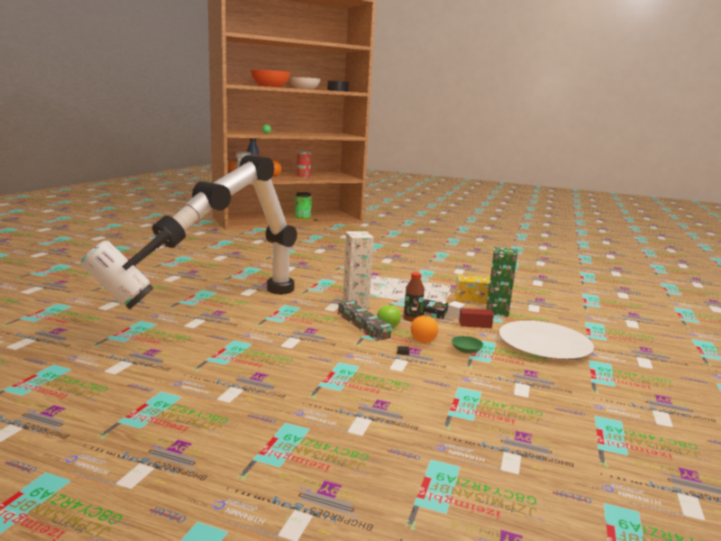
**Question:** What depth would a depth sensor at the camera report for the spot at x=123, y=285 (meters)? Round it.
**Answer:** ~1.3 m

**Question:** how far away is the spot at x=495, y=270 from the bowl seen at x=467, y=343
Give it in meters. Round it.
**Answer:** ~0.3 m

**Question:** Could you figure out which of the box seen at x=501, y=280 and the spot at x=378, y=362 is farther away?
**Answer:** the box seen at x=501, y=280

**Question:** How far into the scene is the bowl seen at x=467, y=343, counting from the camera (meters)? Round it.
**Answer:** ~1.5 m

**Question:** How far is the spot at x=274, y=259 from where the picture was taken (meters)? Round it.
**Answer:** ~1.7 m

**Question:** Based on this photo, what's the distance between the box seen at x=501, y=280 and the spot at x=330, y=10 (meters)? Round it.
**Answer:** ~1.8 m

